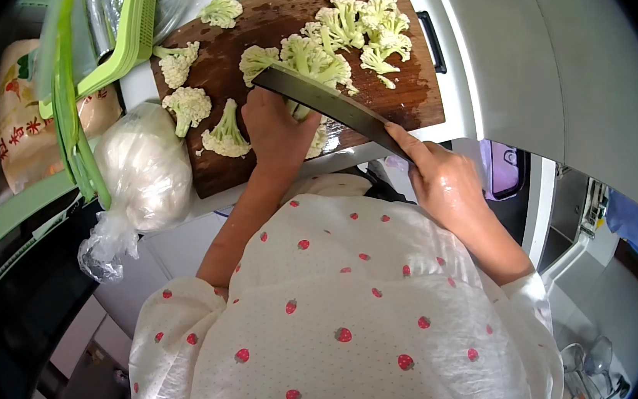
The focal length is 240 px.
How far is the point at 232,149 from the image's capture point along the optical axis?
307mm

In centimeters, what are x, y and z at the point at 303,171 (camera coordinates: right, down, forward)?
(-2.6, -4.6, 39.0)

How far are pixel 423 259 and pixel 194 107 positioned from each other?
32.7cm

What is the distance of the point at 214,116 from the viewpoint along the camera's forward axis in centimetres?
32.4

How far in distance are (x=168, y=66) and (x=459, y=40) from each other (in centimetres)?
46.7

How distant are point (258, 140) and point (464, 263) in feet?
0.844

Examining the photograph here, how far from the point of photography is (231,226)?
0.938 ft

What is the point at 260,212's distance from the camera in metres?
0.277

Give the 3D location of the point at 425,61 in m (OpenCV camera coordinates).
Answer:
(0.179, -0.234, 0.322)

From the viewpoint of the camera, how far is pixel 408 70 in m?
0.325

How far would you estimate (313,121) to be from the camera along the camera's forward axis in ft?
0.890

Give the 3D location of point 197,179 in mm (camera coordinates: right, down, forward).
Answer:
(-205, -36, 365)

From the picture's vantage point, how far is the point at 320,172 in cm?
39.2

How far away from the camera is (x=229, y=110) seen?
0.316 metres

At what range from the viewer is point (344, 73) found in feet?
0.957

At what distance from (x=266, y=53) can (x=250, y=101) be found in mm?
97

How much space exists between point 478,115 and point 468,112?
2.0 centimetres
